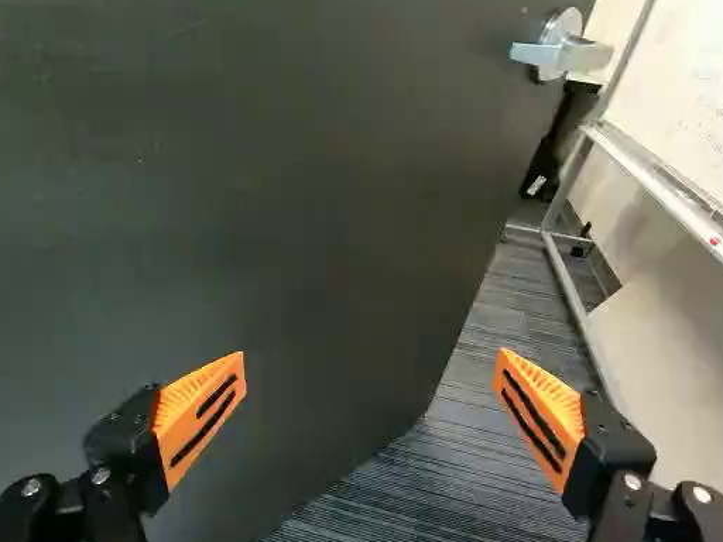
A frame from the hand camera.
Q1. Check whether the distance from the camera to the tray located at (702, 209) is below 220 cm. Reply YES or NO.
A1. YES.

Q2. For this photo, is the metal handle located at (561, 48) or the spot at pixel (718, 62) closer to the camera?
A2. The metal handle located at (561, 48).

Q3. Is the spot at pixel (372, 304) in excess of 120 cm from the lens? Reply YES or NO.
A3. NO.

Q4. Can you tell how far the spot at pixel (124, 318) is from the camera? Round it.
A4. 28 cm.

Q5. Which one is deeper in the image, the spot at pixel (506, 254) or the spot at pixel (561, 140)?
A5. The spot at pixel (561, 140).

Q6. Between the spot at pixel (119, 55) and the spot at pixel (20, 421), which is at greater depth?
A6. The spot at pixel (20, 421).

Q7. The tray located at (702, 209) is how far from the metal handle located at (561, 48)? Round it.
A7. 87 cm.

